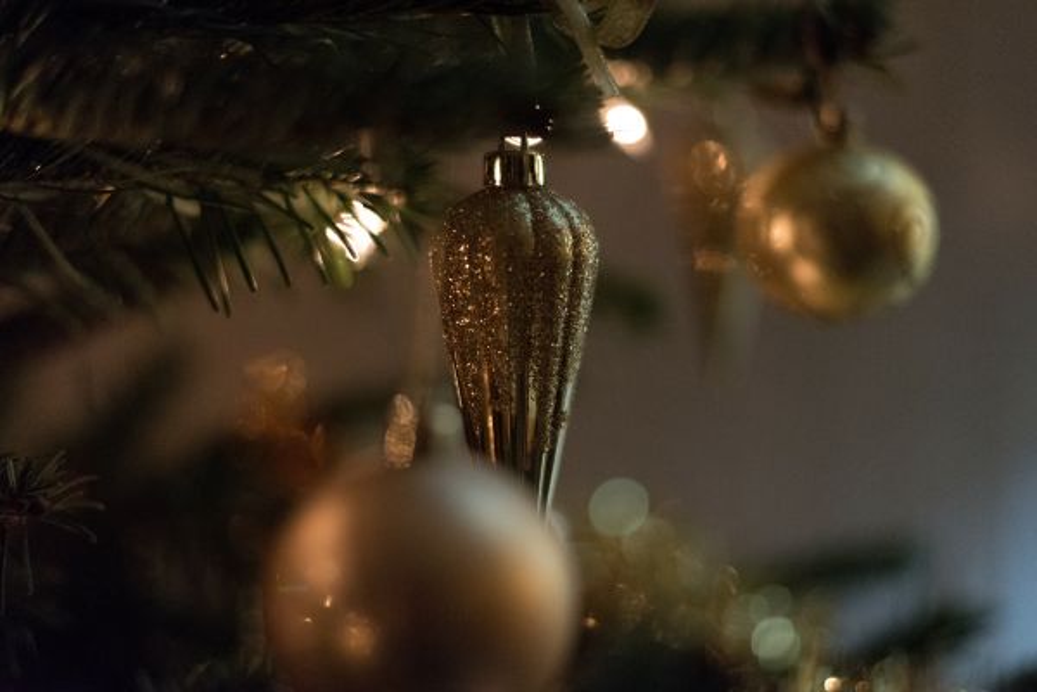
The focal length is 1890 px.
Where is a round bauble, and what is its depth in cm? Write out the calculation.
Position in the image: (837, 230)
Edge pixels: (738, 225), (937, 236)
Size in pixels = √((937 − 738)² + (236 − 225)²) = 199 px
Physical size ≈ 6.5 cm
Depth = focal length × physical size ÷ size in pixels = 1890 × 6.5 ÷ 199 = 61.7 cm
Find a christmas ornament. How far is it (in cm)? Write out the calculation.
Position in the image: (515, 312)
Edge pixels: (512, 149), (543, 509)
Size in pixels = √((543 − 512)² + (509 − 149)²) = 361 px
Physical size ≈ 8.5 cm
Depth = focal length × physical size ÷ size in pixels = 1890 × 8.5 ÷ 361 = 44.5 cm
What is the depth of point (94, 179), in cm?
43.0
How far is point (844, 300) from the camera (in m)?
0.62
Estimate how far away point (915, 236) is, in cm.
61.9
